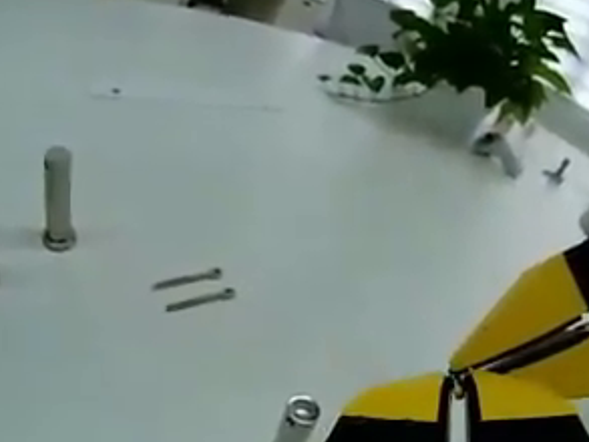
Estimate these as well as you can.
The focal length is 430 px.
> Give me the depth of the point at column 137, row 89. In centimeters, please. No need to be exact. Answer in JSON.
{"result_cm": 50}
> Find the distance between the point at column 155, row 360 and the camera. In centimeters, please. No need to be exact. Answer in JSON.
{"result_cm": 23}
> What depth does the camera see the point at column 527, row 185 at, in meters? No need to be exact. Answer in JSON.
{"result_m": 0.76}
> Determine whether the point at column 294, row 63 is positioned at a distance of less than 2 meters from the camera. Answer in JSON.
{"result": true}
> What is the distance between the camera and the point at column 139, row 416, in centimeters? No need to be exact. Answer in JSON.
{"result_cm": 20}
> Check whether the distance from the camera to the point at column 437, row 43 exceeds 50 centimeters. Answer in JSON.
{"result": true}
